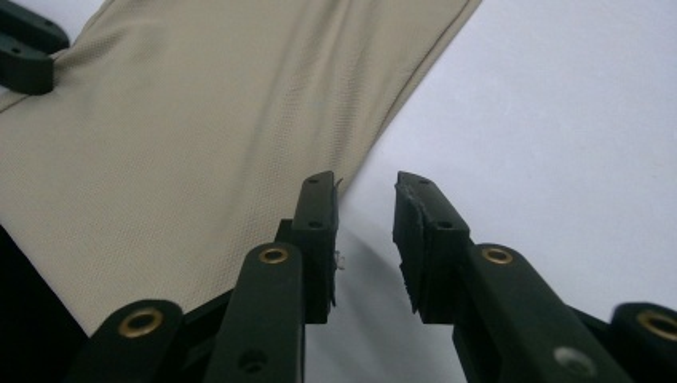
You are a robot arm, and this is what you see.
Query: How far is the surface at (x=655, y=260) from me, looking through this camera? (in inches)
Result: 4.6 inches
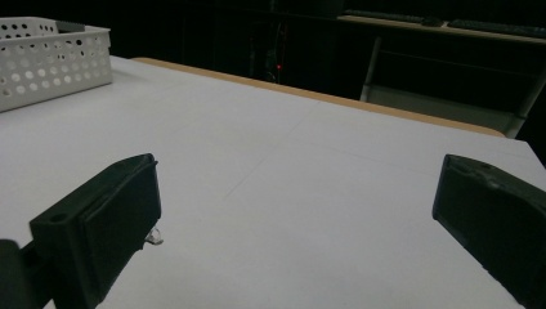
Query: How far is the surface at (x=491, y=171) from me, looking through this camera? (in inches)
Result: 2.9 inches
